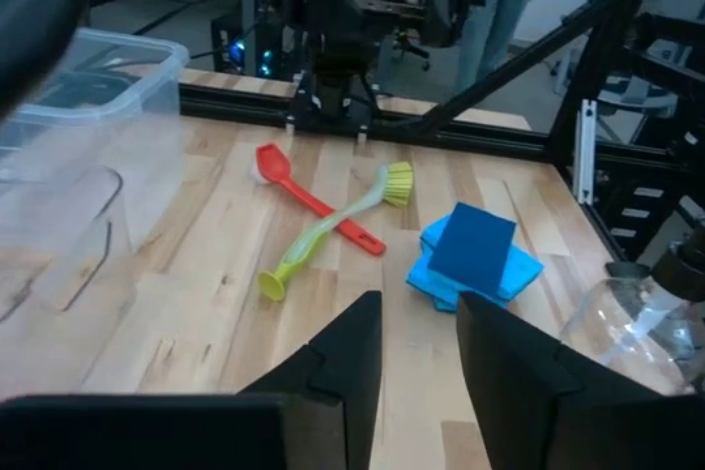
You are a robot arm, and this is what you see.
<question>Suppose a robot drags the black pump cap at [689, 272] a little to the right. Relative to the image, is that away from the centre or toward the centre?</question>
<answer>away from the centre</answer>
<question>Would an arrow drawn from the gripper pointing toward the bottle at [635, 328] aim to the right or left?</question>
<answer>right</answer>
